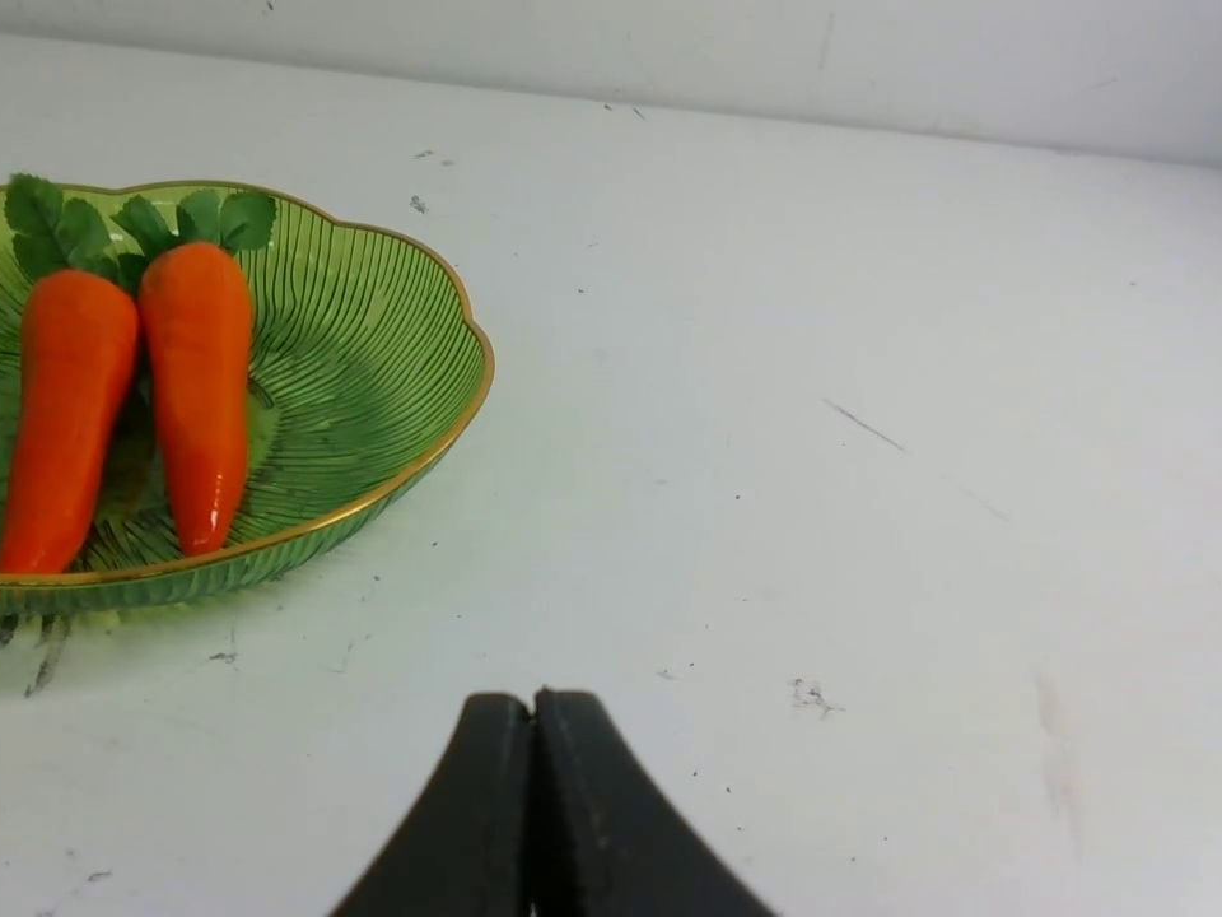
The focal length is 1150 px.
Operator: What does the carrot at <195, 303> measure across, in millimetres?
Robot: 31 millimetres.
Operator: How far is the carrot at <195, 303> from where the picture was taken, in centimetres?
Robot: 38.5 centimetres.
